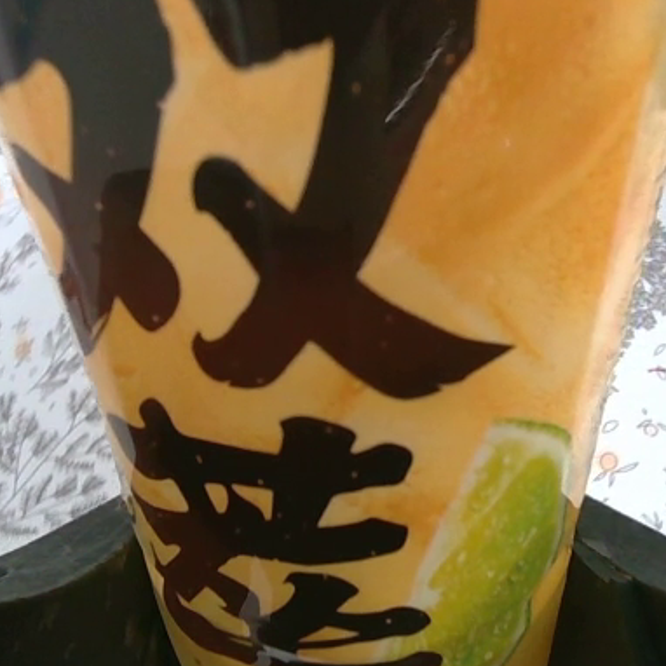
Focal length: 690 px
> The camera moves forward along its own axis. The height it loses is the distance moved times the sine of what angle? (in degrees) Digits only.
68
